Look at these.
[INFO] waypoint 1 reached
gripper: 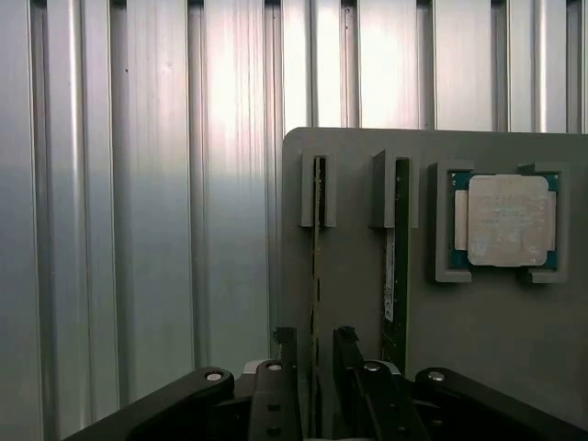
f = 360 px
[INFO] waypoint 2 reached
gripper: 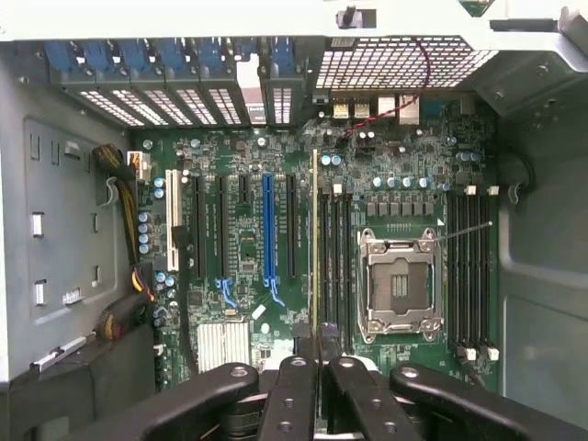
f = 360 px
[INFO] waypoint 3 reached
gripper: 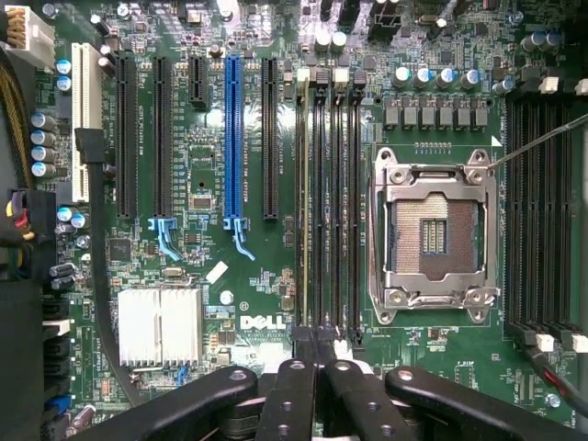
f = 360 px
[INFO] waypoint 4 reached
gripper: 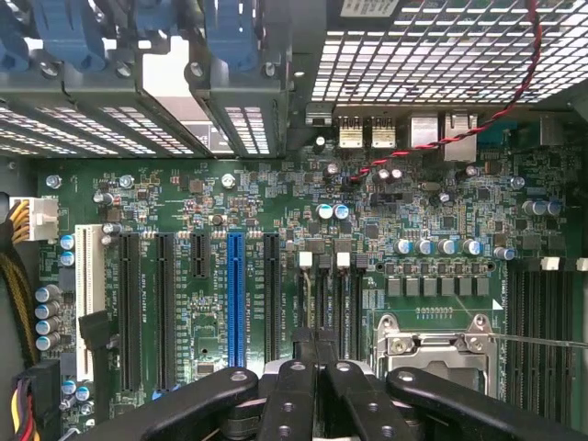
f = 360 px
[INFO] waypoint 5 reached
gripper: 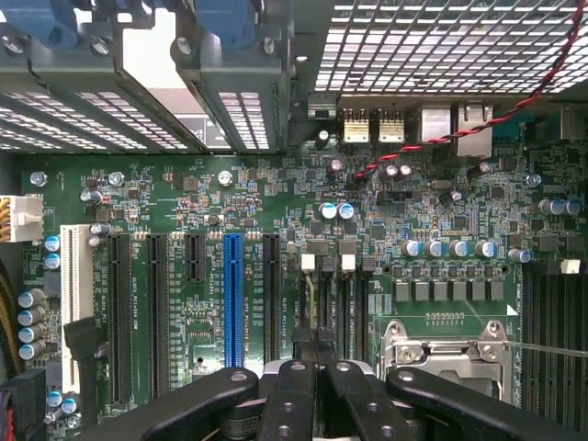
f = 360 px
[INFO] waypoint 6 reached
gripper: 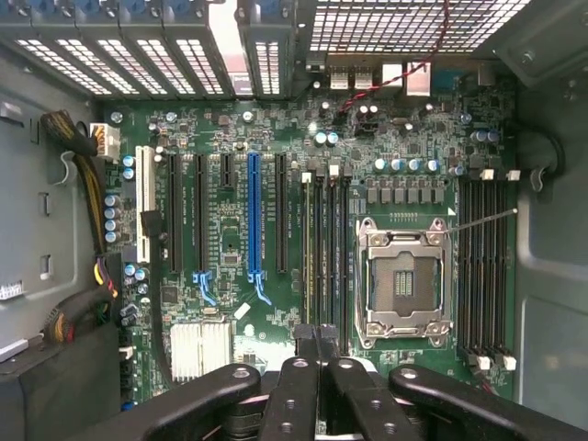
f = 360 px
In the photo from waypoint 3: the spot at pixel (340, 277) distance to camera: 0.209 m
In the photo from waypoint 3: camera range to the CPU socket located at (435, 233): 0.210 m
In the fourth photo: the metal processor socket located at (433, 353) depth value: 0.208 m
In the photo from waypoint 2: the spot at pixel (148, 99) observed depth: 0.241 m
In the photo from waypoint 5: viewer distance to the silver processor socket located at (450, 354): 0.196 m
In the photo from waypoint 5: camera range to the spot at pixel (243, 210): 0.196 m
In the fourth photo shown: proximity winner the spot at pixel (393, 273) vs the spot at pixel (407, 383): the spot at pixel (407, 383)
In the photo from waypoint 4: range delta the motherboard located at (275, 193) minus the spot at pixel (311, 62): 0.081 m
